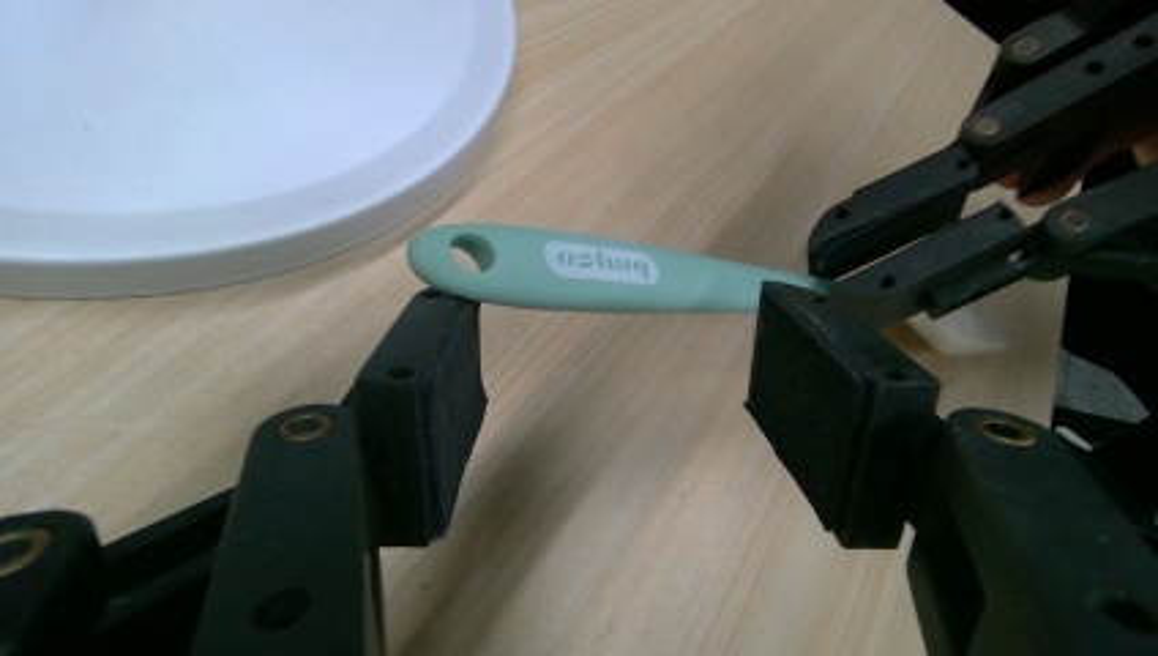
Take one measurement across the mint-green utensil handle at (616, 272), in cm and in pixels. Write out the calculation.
Physical size ≈ 1.2 cm
Edge pixels: (612, 309), (620, 241)
Size in pixels = √((620 - 612)² + (309 - 241)²) = 68 px
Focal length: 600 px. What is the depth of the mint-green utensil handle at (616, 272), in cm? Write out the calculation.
Distance from the camera = focal length · physical size / size in pixels = 600 · 1.2 / 68 = 10.6 cm
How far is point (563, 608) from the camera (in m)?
0.121
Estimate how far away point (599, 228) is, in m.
0.175
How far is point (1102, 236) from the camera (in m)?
0.119
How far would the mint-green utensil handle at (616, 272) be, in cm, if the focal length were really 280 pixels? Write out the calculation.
Distance from the camera = focal length · physical size / size in pixels = 280 · 1.2 / 68 = 4.9 cm
